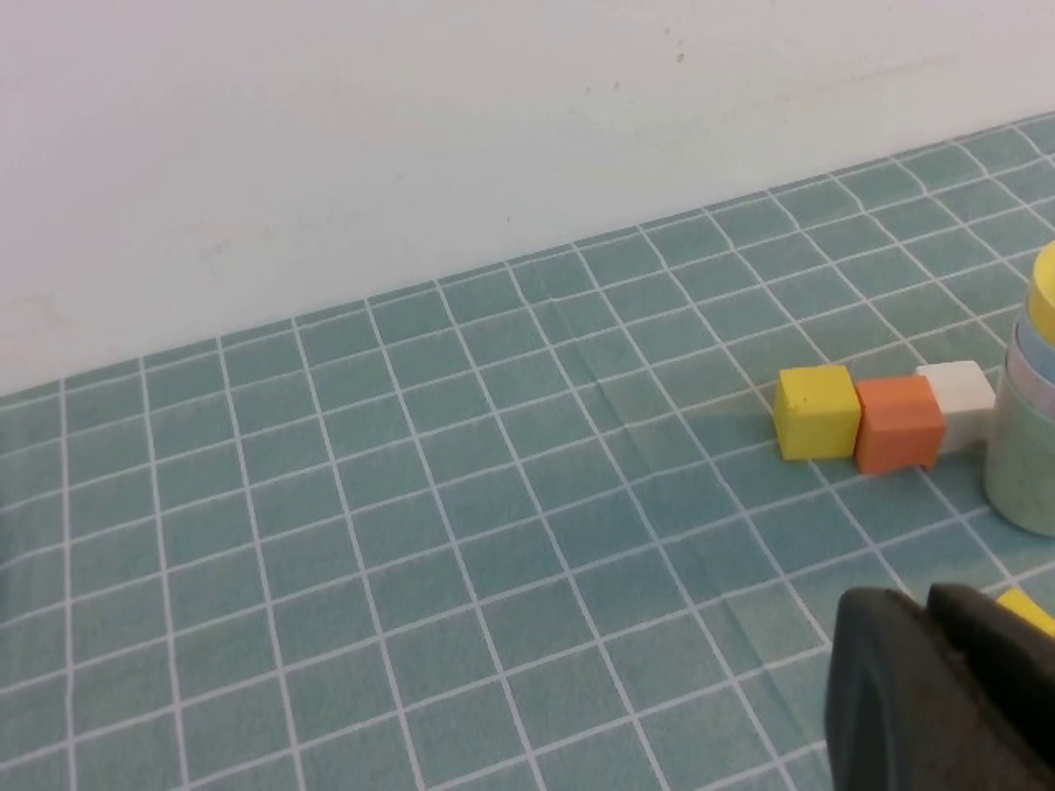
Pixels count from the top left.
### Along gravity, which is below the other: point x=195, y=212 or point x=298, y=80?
Point x=195, y=212.

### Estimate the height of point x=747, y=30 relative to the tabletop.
11.9 cm.

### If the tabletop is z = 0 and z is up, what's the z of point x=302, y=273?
2.9 cm.

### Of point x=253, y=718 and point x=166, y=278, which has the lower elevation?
Point x=253, y=718.

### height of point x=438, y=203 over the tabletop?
5.5 cm.

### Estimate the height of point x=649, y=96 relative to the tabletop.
9.2 cm.

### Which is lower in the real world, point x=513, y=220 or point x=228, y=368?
Point x=228, y=368.

